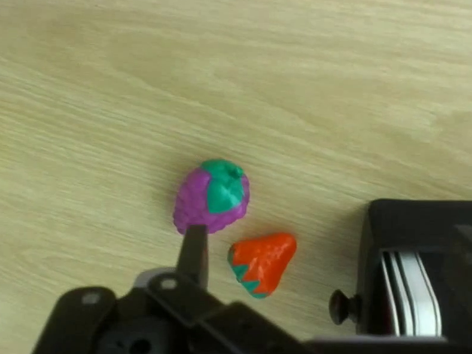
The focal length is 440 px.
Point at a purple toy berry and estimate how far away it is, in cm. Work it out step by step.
Position in the image: (194, 204)
Opposite edges: (210, 159), (212, 232)
Apparent size = sqrt((212 - 210)**2 + (232 - 159)**2) = 73 px
Physical size ~ 5.2 cm
Distance = focal length * physical size / apparent size = 440 * 5.2 / 73 = 31.3 cm
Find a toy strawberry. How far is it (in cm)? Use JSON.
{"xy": [263, 262], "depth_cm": 31.0}
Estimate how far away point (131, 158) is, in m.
0.340
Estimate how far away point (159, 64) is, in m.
0.307
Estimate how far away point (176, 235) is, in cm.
35.8
